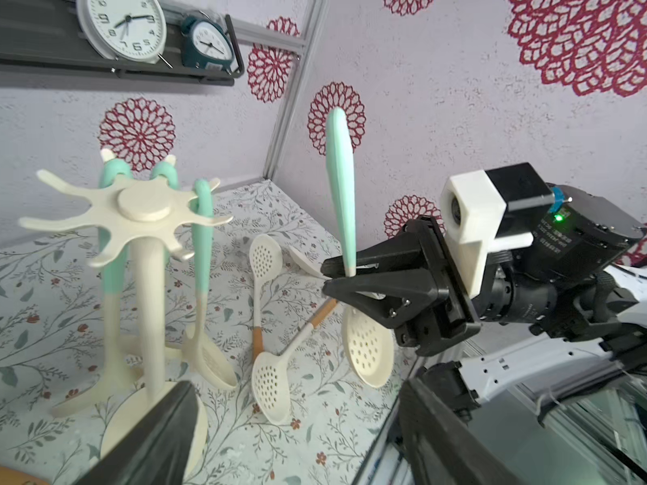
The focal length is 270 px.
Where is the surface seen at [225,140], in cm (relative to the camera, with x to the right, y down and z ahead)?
(-29.5, -28.4, 78.5)

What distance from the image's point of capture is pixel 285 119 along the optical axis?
2.941 feet

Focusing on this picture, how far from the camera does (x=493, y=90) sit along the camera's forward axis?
0.602 m

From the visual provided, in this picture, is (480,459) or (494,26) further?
(494,26)

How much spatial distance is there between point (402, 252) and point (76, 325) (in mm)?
549

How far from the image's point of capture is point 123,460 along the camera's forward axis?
6.2 cm

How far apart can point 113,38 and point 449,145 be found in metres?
0.681

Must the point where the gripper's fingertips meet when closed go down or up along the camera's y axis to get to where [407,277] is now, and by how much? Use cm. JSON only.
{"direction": "up", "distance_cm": 2.7}

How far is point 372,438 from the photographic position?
1.698ft

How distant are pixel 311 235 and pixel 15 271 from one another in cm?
66.2

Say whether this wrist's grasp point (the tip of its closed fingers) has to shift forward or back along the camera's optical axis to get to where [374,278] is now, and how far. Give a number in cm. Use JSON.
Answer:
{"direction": "forward", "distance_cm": 10.4}

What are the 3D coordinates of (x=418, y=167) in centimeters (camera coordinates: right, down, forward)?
(24.9, -18.6, 73.8)

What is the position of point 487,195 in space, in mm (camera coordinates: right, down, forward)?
(88, -24, 153)

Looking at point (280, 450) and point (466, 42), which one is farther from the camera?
point (466, 42)

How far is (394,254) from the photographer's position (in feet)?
0.697

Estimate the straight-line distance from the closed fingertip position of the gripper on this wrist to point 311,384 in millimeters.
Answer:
492

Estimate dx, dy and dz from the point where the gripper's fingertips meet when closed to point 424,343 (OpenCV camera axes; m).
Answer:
(0.083, 0.023, 0.119)

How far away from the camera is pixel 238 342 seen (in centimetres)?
53.4

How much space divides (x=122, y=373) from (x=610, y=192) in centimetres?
84.2

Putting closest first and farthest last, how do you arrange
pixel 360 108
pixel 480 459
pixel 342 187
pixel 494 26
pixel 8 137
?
1. pixel 480 459
2. pixel 342 187
3. pixel 8 137
4. pixel 494 26
5. pixel 360 108

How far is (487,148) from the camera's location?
64.3 cm

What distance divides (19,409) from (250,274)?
0.416 m

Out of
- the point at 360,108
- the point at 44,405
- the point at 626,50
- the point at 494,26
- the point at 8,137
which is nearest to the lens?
the point at 44,405

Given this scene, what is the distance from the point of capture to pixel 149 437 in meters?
0.069

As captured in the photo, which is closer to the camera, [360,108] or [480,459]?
[480,459]

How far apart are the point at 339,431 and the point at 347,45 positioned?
85.3 cm

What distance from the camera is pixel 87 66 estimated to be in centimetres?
35.6
